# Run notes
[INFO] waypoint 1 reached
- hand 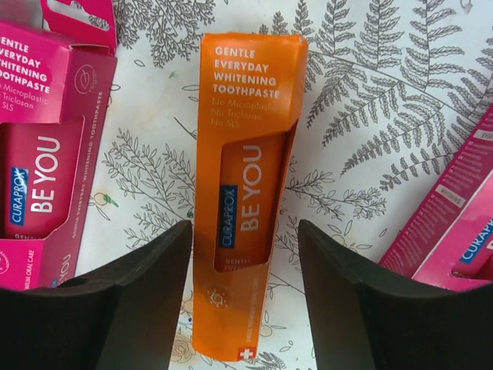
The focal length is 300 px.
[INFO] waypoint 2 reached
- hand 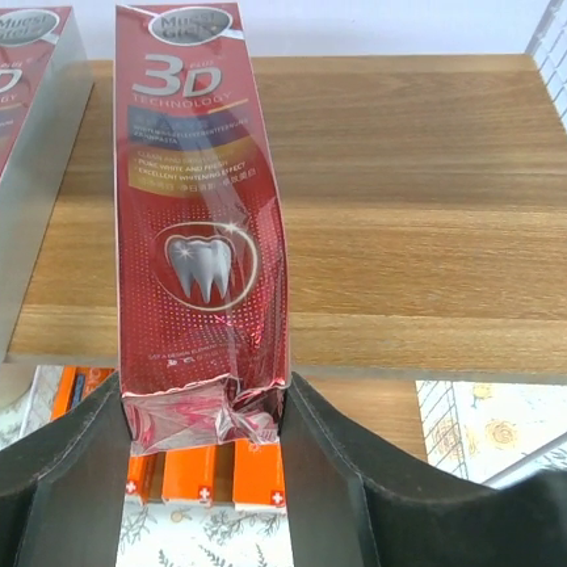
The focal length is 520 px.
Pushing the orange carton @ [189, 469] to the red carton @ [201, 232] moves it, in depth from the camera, closer
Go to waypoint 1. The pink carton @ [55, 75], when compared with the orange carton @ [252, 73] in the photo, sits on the left.
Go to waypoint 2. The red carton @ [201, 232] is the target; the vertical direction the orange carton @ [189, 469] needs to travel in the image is up.
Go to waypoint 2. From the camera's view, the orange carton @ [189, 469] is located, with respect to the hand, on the left.
